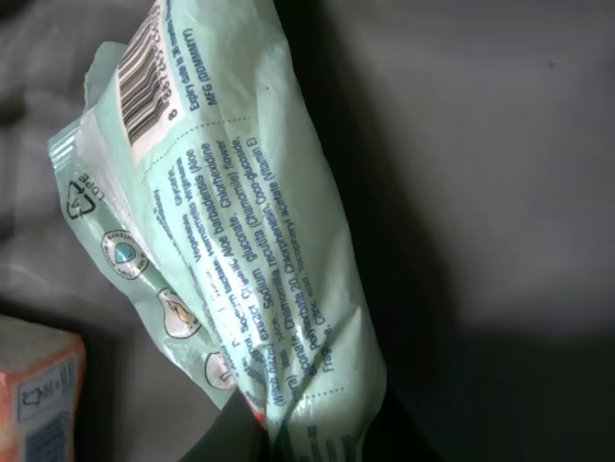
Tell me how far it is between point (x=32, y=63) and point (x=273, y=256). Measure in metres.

0.096

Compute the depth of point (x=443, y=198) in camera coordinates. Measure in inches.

3.5

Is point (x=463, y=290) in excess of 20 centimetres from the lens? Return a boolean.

false

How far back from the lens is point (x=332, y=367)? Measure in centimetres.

6.6

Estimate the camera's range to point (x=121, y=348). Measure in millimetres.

121

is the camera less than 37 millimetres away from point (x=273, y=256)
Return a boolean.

false

